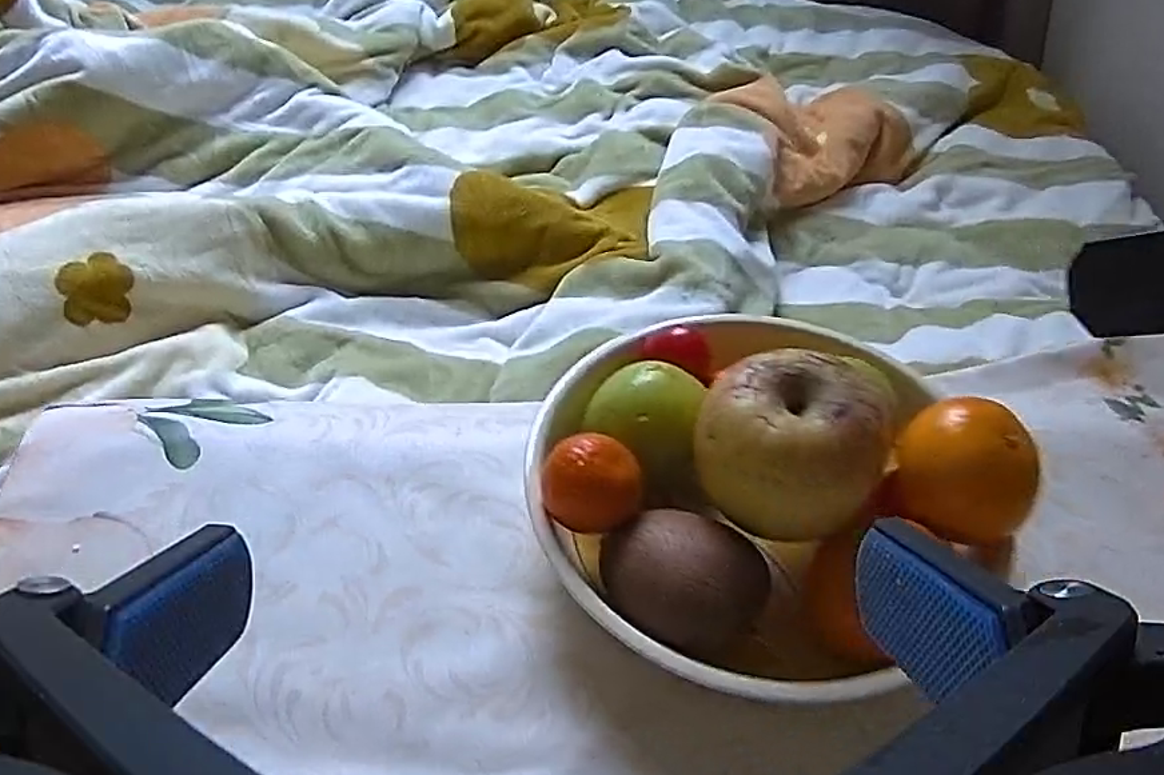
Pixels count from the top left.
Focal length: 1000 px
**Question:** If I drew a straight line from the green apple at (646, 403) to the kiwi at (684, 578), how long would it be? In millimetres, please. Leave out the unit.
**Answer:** 75

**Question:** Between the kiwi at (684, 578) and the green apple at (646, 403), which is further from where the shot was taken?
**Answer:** green apple

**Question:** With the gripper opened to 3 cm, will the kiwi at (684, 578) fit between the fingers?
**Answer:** No

